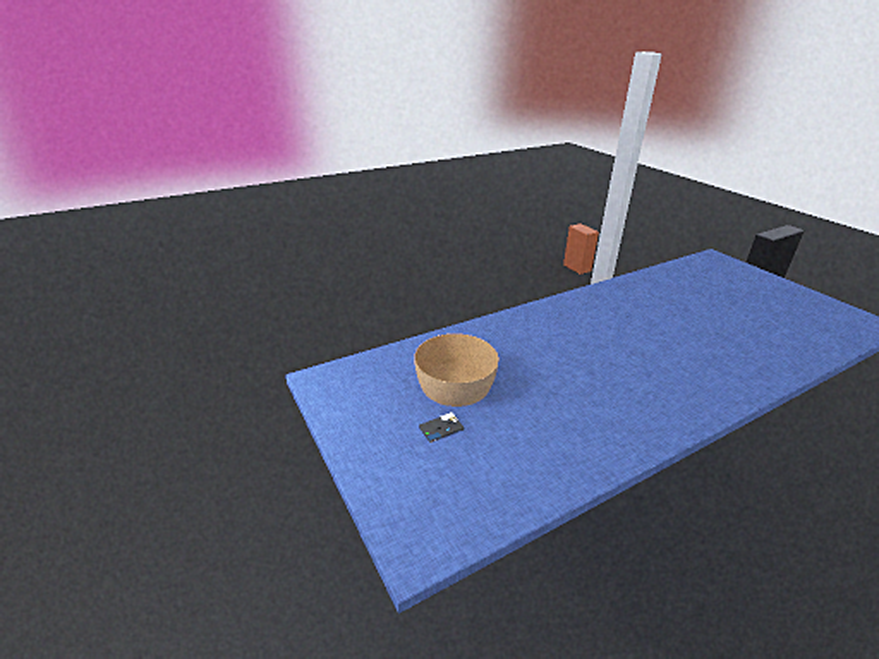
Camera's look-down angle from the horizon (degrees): 33
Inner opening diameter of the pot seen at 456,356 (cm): 19.0
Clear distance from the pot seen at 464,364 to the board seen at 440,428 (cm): 2.4
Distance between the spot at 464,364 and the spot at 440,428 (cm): 23.7
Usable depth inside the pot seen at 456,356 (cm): 7.7
